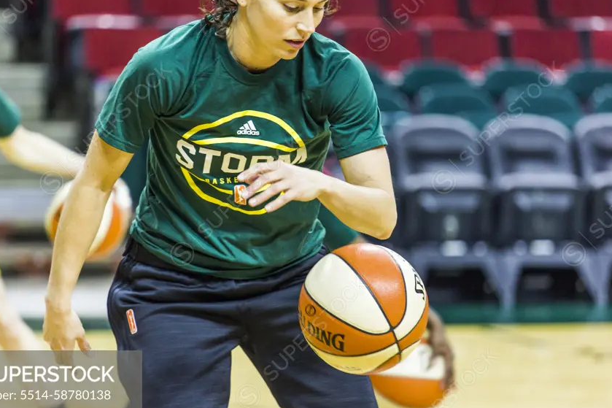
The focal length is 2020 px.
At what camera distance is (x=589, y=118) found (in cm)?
1620

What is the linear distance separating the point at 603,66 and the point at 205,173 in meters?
14.6

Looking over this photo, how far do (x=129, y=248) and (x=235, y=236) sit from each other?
16.4 inches

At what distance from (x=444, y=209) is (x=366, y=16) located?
571 cm

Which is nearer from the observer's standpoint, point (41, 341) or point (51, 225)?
point (51, 225)

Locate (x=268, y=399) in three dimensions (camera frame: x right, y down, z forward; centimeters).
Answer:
(-20, 104, 1070)

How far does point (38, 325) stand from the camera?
1371 centimetres

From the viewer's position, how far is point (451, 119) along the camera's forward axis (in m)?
15.8

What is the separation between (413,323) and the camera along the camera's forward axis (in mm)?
4944

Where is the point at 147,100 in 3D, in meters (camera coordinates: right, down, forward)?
(-0.37, -0.24, 4.69)

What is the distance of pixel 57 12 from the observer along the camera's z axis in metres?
19.0

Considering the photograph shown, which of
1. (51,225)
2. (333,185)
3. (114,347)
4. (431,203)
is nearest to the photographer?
(333,185)

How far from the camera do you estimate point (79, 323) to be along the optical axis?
5024 mm

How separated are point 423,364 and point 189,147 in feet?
7.21

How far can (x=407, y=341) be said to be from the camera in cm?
493

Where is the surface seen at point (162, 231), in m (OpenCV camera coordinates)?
(-0.36, 0.07, 5.05)

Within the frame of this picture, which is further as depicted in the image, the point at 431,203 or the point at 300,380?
the point at 431,203

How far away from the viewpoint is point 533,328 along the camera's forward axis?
14.5 meters

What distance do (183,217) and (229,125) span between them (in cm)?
34

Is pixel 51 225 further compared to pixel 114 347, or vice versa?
pixel 114 347

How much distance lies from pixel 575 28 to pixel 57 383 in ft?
46.3

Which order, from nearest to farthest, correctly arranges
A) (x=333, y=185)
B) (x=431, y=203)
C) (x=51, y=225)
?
1. (x=333, y=185)
2. (x=51, y=225)
3. (x=431, y=203)

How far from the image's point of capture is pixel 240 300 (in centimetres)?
507
